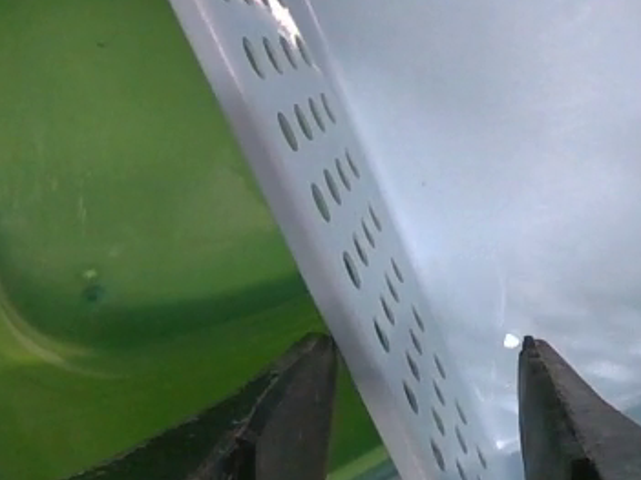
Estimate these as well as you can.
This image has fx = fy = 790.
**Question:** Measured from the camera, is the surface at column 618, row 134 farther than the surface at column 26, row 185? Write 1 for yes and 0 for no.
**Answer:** 0

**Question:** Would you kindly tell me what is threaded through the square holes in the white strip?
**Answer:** The holes are oval, with nothing threaded through.

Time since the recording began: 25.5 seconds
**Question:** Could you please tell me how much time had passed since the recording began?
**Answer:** 25.5 seconds had passed since the recording began.

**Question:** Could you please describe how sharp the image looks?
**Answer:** Somewhat soft and slightly blurry.

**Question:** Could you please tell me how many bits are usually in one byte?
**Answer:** Eight bits.

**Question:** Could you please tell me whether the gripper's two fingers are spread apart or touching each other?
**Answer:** The two gripper fingers are spread apart.

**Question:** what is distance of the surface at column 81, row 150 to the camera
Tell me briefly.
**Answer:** About 0.270 m from the camera.

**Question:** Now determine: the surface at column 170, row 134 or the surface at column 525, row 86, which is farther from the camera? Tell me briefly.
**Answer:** I think the surface at column 170, row 134.

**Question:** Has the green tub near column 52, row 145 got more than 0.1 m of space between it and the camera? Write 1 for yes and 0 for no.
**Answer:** 1

